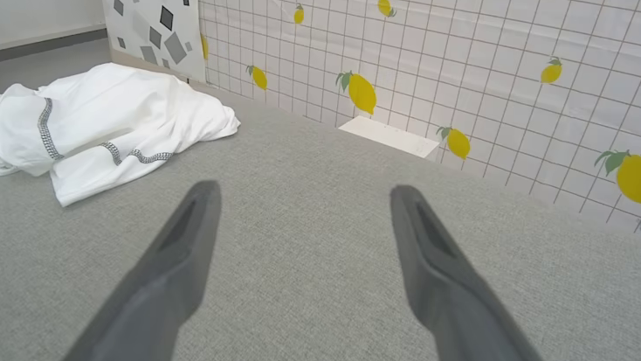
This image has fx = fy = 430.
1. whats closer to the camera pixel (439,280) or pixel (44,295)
It looks like pixel (439,280) is nearer.
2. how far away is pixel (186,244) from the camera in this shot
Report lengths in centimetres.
It's about 9.1 centimetres away.
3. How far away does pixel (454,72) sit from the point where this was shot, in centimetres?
Close to 92.6 centimetres.
